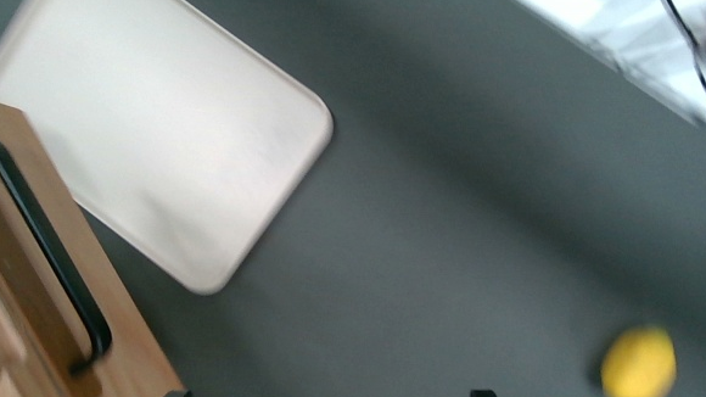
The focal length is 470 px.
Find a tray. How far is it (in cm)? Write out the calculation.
Location: (157, 129)
Edge pixels: (12, 17), (278, 210)
Apparent span = sqrt((278 - 12)^2 + (210 - 17)^2) = 329 px
True span ≈ 40.1 cm
Depth = focal length * true span / apparent span = 470 * 40.1 / 329 = 57.3 cm
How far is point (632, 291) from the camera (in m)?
0.528
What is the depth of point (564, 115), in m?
0.522
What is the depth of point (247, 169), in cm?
55.7
